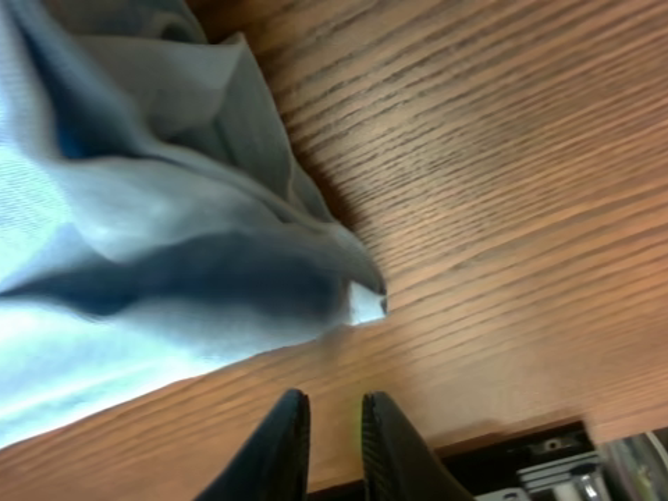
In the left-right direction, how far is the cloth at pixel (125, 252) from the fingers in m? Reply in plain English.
Something like 0.062 m left.
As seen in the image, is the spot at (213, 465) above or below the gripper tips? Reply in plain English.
The spot at (213, 465) appears below the gripper tips in the image.
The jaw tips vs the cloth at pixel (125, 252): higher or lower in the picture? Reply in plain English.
In the picture, the jaw tips appear lower than the cloth at pixel (125, 252).
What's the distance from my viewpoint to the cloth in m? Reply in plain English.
I'd estimate 0.133 m.
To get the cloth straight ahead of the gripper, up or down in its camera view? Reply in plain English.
Up, toward the cloth.
